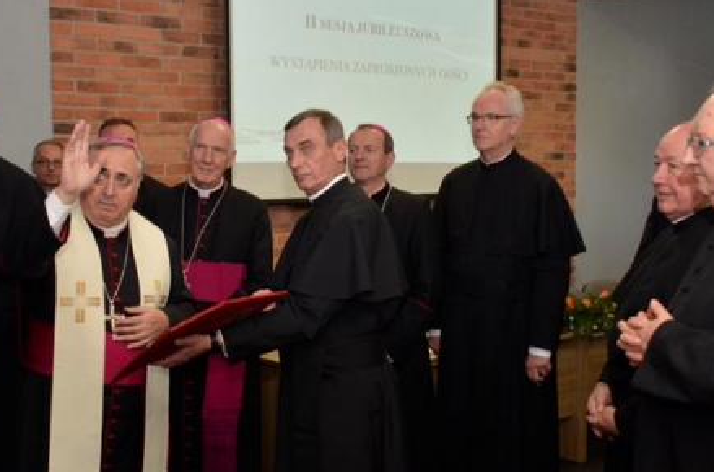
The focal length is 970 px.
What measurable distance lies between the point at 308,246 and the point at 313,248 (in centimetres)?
4

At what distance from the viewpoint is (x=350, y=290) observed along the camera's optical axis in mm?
3066

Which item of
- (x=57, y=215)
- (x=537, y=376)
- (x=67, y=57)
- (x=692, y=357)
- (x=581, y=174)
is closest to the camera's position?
(x=692, y=357)

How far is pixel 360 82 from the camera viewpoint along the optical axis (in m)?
6.56

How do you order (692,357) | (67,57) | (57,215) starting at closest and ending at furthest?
(692,357) → (57,215) → (67,57)

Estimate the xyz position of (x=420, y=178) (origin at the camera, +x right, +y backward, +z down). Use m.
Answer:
(0.45, -6.98, -0.41)

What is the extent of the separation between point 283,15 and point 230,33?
43 centimetres

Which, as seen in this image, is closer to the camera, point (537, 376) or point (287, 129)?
point (287, 129)

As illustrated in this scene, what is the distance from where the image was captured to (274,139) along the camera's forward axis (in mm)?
6018

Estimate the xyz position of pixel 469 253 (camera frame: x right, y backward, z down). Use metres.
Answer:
(0.50, -4.38, 0.08)

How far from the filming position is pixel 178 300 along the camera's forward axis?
3.28m

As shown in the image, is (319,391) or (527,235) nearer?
(319,391)

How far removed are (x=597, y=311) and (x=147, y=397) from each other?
11.8ft

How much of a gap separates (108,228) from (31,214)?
262 mm

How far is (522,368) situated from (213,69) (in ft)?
9.06

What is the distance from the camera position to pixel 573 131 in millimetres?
8038

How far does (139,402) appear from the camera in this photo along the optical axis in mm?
3093

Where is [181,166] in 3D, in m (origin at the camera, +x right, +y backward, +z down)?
(-1.04, -5.69, -0.41)

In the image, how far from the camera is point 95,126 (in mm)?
5301

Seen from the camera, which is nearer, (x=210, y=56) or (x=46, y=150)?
(x=46, y=150)

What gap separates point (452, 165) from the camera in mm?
7141

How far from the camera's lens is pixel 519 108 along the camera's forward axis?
4.31 m

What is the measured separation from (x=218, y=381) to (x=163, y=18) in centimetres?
254
